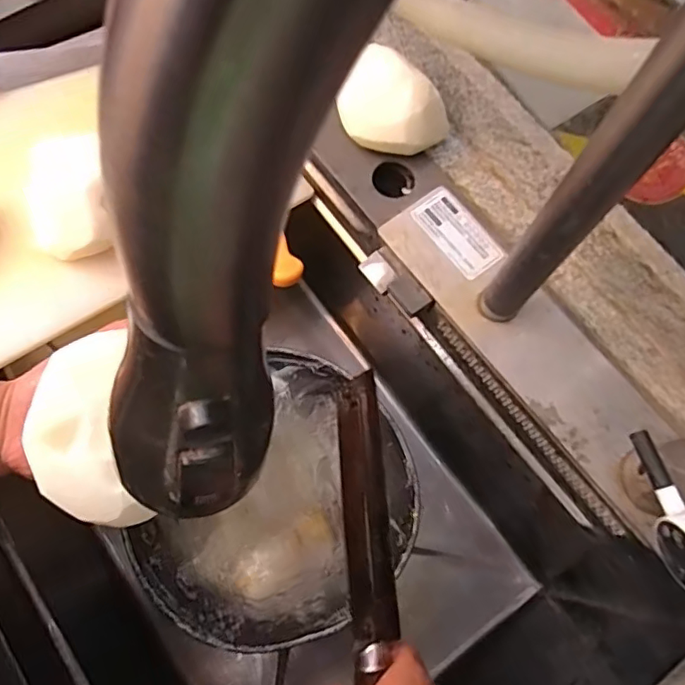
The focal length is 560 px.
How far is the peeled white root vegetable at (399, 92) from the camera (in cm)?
44.1
